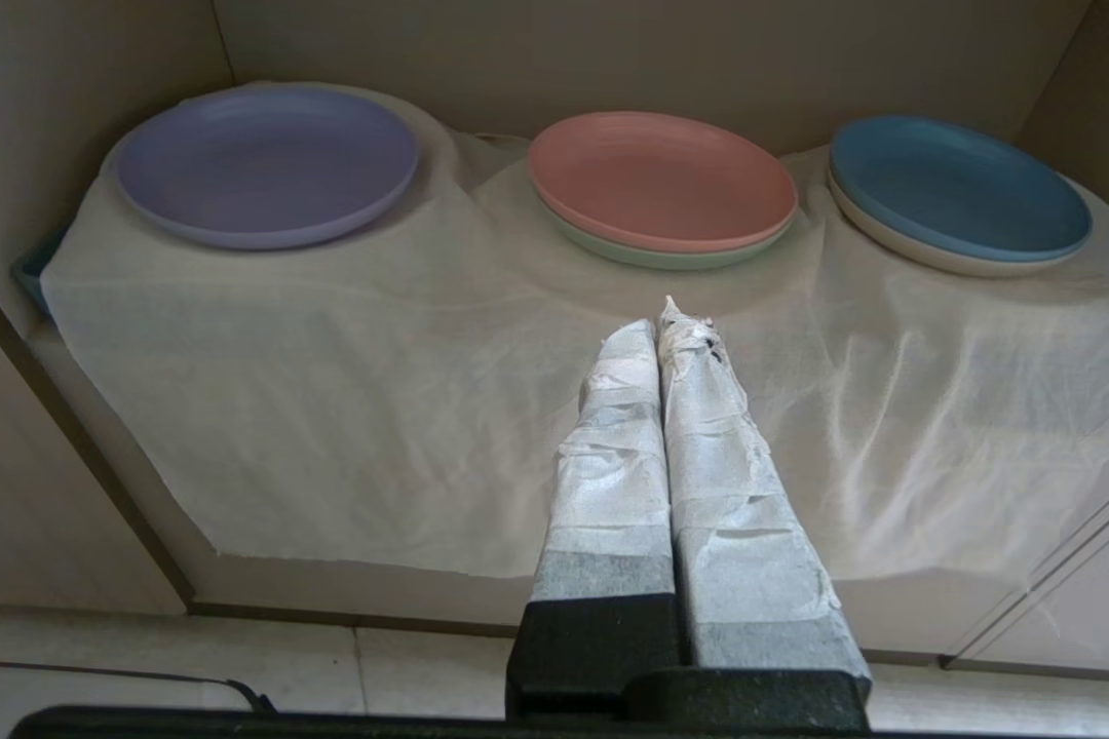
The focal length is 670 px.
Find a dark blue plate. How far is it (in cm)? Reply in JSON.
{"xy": [957, 185], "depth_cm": 53.3}
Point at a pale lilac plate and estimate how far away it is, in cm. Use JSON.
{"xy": [265, 164], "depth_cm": 48.6}
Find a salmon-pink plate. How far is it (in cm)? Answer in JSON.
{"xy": [662, 180], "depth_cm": 51.6}
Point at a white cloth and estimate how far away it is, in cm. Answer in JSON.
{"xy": [455, 410], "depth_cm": 43.1}
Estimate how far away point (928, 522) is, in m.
0.50
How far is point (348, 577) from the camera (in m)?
0.62
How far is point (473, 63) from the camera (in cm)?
63.1
